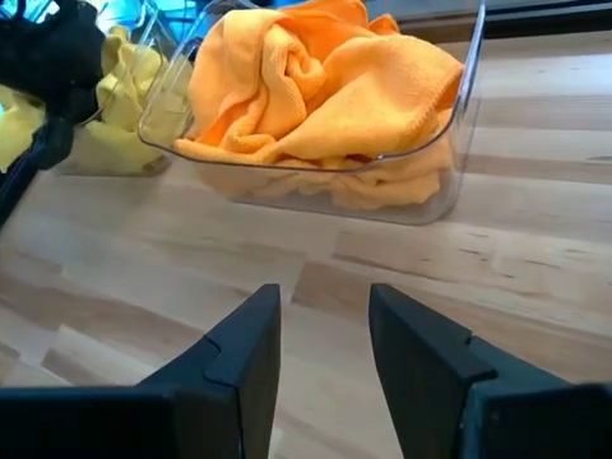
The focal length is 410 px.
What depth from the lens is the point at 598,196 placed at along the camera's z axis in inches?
11.20

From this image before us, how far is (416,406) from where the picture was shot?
7.8 cm

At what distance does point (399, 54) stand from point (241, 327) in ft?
0.830

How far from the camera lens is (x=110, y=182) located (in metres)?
0.507

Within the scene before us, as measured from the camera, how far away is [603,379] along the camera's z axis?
0.240 metres

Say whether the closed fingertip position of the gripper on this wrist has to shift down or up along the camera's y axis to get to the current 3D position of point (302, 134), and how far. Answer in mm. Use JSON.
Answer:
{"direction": "up", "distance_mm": 84}

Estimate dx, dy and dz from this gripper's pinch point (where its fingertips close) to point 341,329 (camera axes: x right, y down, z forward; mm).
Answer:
(19, 56, 202)

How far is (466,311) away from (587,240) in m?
0.090

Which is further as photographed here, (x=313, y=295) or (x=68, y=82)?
(x=68, y=82)

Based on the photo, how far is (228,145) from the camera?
1.023ft

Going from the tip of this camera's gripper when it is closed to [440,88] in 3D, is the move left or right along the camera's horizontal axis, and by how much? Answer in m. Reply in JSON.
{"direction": "right", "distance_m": 0.077}

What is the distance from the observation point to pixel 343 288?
0.325m

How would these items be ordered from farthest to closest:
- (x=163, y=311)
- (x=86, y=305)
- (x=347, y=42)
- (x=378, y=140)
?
(x=86, y=305)
(x=163, y=311)
(x=347, y=42)
(x=378, y=140)

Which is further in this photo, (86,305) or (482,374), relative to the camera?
(86,305)

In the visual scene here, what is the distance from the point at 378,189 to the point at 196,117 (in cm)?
16.8

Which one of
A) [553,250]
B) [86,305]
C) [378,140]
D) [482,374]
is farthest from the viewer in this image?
[86,305]

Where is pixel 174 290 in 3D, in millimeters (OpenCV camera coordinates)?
(-126, 58, 390)

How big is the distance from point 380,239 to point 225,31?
207 millimetres

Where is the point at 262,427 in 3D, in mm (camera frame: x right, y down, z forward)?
(-8, 37, 76)

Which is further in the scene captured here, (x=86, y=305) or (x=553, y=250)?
(x=86, y=305)

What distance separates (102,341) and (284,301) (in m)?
0.197

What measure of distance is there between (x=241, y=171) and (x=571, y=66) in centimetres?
27.5

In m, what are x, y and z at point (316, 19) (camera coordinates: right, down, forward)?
(0.009, -0.173, 0.341)

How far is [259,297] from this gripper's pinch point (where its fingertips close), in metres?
0.023

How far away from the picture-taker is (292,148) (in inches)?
11.42

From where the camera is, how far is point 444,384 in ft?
0.218

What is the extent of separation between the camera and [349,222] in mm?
350
